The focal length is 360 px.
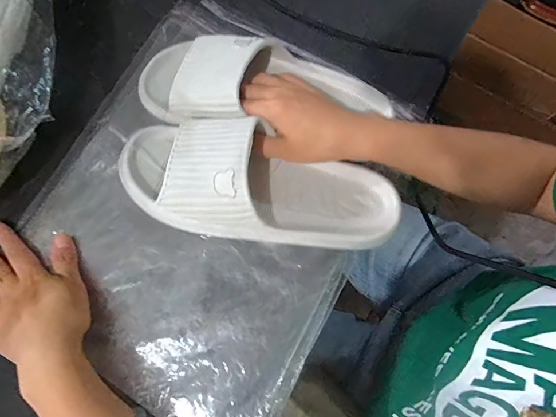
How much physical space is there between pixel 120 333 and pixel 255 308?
124mm

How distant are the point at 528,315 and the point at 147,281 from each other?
0.310 meters

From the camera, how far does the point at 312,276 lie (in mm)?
346

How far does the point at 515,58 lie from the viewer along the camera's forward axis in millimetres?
1027

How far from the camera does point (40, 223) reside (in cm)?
35.1

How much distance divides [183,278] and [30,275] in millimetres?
136

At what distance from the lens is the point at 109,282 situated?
1.106 feet

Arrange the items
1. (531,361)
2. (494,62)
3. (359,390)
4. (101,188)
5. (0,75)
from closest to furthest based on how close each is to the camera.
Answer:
(531,361) < (0,75) < (101,188) < (359,390) < (494,62)

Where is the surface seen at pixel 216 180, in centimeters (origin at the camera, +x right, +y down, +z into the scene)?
(-5.1, -2.3, 29.4)

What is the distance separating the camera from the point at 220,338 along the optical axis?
0.325 meters

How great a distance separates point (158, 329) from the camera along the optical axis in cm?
32.4

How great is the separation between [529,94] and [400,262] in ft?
2.830

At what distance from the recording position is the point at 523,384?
0.234 meters

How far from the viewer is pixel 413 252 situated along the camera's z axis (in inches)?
21.88

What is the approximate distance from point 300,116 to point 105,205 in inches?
8.40

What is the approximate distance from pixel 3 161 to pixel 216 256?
0.206 meters

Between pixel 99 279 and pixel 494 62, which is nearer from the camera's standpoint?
pixel 99 279

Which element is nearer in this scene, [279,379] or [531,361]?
[531,361]

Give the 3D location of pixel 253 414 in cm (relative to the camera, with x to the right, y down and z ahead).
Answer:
(-2.1, 18.1, 31.3)

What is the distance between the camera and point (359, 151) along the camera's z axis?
1.041 feet

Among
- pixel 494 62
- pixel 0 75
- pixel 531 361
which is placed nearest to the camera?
pixel 531 361

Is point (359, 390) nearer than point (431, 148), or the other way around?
point (431, 148)

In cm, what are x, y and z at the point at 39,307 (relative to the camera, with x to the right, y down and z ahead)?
(-19.3, 8.0, 28.6)
